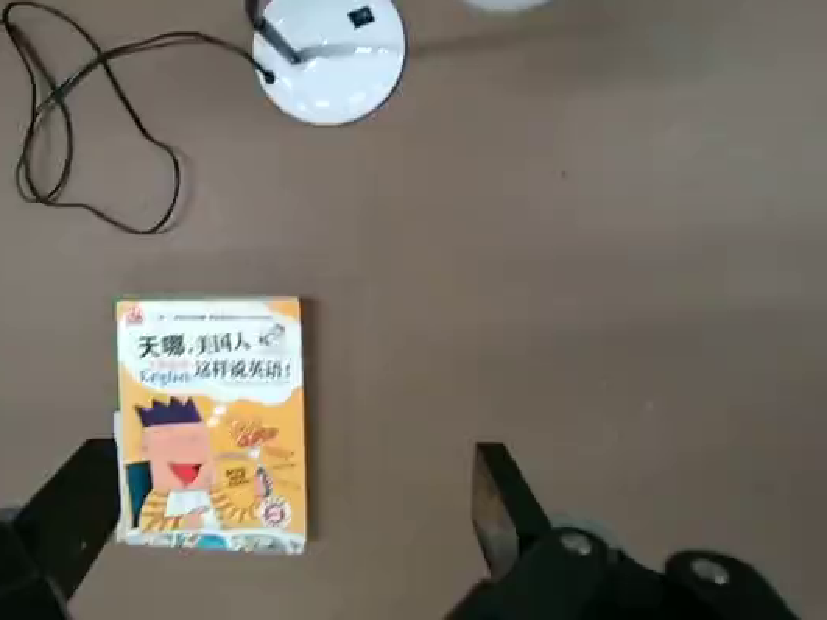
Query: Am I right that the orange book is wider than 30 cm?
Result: no
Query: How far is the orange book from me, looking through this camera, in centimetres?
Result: around 56.6 cm
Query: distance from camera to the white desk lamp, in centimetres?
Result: around 55.8 cm
